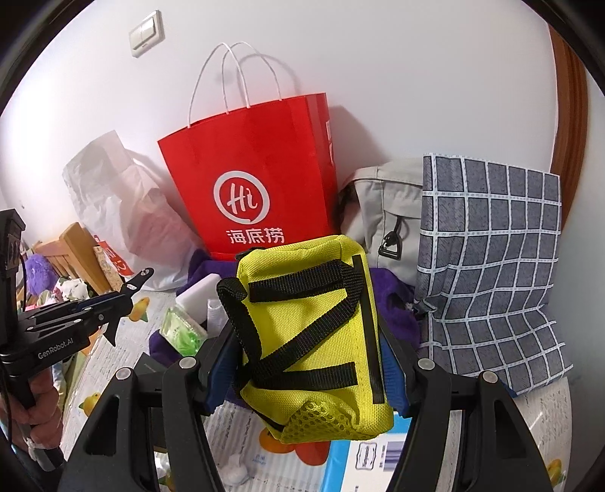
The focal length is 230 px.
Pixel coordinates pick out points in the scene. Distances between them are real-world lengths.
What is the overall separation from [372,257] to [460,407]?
11.34 inches

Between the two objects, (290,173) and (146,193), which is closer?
(290,173)

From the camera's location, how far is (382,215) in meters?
0.30

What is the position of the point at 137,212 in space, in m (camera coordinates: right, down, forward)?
(-0.280, -0.074, 0.305)

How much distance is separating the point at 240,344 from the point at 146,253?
0.34 m

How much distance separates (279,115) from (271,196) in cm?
10.6

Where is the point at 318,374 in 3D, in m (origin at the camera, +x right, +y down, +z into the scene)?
(0.004, 0.049, 0.089)

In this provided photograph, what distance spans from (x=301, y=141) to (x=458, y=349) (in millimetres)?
315

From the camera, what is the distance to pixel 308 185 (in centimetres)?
27.7

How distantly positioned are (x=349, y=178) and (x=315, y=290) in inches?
9.91

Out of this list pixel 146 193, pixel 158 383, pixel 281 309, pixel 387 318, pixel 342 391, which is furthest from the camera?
pixel 146 193

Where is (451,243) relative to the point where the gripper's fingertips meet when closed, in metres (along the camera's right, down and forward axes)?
(0.157, -0.051, 0.092)

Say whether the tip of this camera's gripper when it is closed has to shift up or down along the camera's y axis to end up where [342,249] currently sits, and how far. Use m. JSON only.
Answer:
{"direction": "up", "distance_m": 0.040}

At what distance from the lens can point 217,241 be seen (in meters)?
0.37

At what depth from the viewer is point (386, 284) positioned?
0.30 meters

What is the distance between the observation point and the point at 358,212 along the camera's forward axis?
1.100ft

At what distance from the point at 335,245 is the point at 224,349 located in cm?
7.0

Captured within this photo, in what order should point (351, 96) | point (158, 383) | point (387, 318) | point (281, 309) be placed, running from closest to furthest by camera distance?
point (158, 383)
point (281, 309)
point (387, 318)
point (351, 96)

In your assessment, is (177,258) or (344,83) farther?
(177,258)

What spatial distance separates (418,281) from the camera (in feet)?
0.83

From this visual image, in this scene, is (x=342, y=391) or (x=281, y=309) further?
(x=281, y=309)

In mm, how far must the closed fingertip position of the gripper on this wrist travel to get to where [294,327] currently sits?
30

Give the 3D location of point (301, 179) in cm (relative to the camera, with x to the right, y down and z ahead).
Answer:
(-0.8, -9.5, 27.3)

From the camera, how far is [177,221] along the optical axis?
38.6 centimetres

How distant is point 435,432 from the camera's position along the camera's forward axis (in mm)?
41

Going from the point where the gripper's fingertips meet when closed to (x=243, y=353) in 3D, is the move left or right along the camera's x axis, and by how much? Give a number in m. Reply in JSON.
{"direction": "left", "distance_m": 0.029}

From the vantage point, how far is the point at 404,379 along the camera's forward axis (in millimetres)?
66
